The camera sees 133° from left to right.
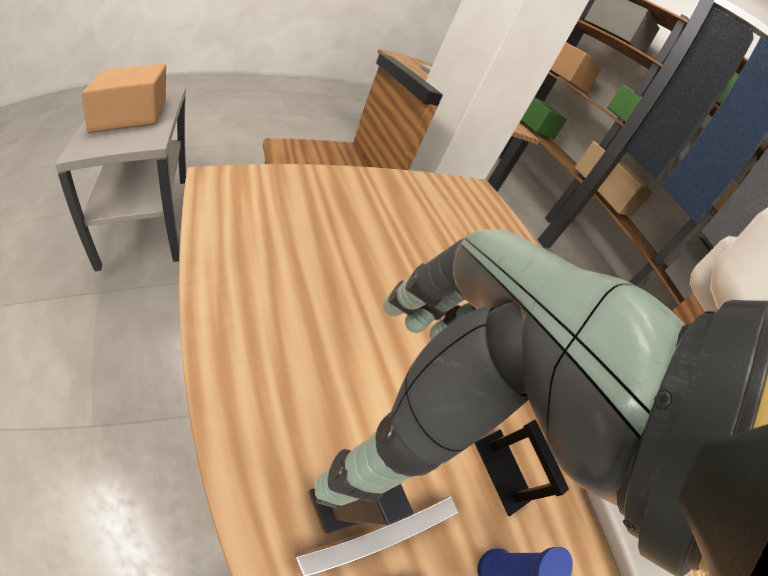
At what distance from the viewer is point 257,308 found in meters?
0.499

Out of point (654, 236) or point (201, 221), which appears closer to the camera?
point (201, 221)

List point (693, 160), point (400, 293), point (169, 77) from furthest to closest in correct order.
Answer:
point (169, 77) > point (693, 160) > point (400, 293)

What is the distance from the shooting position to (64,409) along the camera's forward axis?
747 mm

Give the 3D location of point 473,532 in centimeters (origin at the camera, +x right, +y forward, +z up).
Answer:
(13.0, 37.5, -35.5)

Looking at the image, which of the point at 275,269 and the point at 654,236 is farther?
the point at 654,236

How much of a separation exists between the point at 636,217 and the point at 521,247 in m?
3.461

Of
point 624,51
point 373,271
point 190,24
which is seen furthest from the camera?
point 190,24

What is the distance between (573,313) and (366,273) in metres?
0.559

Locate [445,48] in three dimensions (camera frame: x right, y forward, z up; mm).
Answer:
(257, 1109, 1000)

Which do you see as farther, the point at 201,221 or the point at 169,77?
the point at 169,77

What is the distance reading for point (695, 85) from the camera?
1111 millimetres

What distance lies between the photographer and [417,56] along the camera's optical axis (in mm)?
3533

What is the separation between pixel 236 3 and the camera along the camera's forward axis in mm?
2247

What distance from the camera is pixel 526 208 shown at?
284.2 centimetres

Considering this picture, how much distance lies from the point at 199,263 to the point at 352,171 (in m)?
0.482

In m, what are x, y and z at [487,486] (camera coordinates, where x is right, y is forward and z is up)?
(0.160, 0.429, -0.307)

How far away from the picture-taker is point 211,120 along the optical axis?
2.148 meters

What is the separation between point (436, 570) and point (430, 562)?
0.053 ft

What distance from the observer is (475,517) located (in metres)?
0.391

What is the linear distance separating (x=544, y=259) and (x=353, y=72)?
170.08 inches

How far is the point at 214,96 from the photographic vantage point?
2.432m

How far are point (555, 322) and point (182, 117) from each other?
1.791 metres
